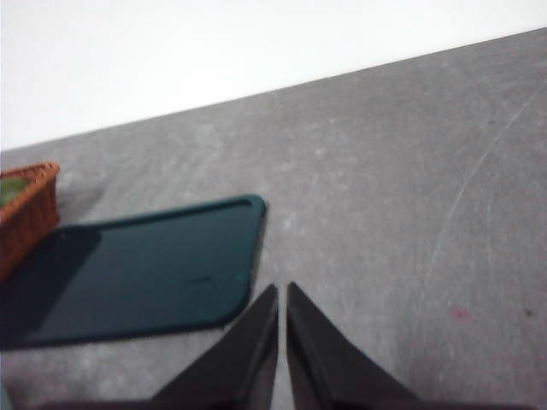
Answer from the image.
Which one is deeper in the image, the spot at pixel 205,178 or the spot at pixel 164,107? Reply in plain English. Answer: Between the spot at pixel 164,107 and the spot at pixel 205,178, the object deeper in the scene is the spot at pixel 164,107.
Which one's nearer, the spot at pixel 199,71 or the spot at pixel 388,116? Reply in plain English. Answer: Out of the spot at pixel 199,71 and the spot at pixel 388,116, closest to the camera is the spot at pixel 388,116.
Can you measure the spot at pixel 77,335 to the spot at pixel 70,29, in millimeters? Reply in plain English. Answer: The 3D distance between the spot at pixel 77,335 and the spot at pixel 70,29 comes to 591 mm.
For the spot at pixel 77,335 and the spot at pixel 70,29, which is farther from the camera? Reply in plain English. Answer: In terms of distance to the camera, between the spot at pixel 77,335 and the spot at pixel 70,29 the larger belongs to the spot at pixel 70,29.
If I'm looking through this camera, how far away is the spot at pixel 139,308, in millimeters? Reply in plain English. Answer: The estimated depth of the spot at pixel 139,308 from the camera is 309 mm.
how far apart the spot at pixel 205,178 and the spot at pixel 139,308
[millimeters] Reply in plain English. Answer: Taking depth into account, the spot at pixel 205,178 and the spot at pixel 139,308 are 205 mm apart.
